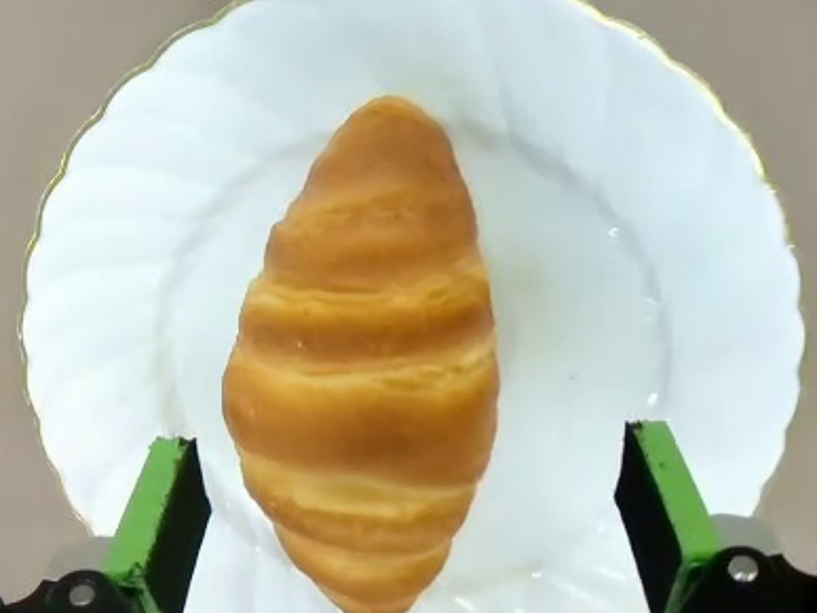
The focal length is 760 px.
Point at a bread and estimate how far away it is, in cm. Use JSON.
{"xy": [359, 349], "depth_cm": 16.7}
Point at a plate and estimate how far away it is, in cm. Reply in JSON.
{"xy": [659, 195], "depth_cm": 18.5}
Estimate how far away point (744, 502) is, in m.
0.201
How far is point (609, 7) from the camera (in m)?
0.186
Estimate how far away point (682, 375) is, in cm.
19.7
